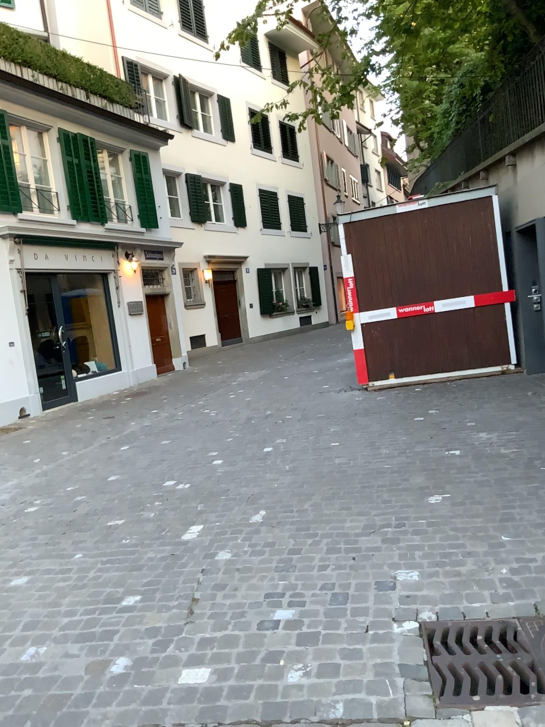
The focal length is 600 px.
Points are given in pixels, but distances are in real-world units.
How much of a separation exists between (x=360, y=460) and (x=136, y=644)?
107 inches

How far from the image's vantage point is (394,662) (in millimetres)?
2246

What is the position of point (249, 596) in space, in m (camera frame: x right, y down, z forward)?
(-0.10, 1.14, 2.87)

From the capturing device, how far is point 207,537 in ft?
12.2

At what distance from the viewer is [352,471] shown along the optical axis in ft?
15.3

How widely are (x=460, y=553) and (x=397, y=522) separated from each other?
540mm

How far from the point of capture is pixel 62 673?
96.9 inches

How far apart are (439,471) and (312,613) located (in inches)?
78.1

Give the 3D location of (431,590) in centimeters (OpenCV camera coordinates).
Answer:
(72, 105, 271)

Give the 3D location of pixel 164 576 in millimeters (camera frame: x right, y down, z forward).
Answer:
(-567, 1174, 3215)

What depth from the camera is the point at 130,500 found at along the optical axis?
15.4ft

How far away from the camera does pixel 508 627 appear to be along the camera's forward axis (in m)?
2.40

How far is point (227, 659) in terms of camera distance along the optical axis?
2389mm

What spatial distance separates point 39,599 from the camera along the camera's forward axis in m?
3.14

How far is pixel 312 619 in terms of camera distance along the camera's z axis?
2592 mm
